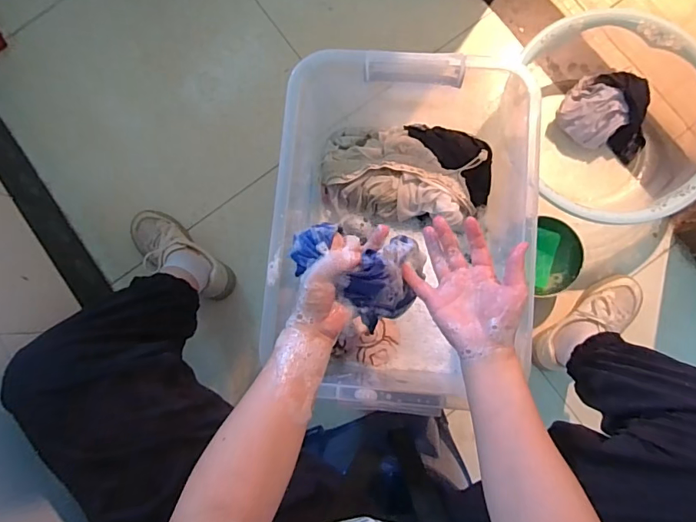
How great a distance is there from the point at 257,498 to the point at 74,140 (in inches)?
34.79

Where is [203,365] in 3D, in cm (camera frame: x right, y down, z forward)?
(-27.9, 20.3, 88.6)

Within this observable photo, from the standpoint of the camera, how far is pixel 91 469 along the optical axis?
449 mm

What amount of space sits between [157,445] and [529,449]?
38.0cm

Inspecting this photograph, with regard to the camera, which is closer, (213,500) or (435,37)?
(213,500)

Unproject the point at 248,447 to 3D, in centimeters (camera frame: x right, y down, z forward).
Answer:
(-8.9, 16.9, 40.8)

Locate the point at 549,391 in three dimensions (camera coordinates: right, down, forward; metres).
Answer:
(0.381, 0.246, 0.833)

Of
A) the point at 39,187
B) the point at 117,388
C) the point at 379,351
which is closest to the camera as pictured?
the point at 117,388

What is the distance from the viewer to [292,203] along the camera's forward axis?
63.7 cm

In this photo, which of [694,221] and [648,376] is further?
[694,221]

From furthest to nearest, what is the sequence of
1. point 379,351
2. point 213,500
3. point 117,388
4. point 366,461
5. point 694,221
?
point 694,221, point 379,351, point 366,461, point 117,388, point 213,500

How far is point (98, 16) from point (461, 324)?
3.416ft

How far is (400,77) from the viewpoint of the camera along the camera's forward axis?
2.197 feet

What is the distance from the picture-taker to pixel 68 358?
47.3cm

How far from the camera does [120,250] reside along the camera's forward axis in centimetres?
93.7

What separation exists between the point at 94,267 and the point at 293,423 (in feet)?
2.219

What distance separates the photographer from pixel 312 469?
55.1 cm

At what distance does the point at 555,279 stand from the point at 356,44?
635mm

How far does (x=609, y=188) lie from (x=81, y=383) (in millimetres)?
918

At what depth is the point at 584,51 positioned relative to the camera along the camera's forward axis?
36.88 inches

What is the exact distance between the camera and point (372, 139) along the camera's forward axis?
0.798 m

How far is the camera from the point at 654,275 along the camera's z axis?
0.843 metres

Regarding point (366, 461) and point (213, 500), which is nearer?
point (213, 500)
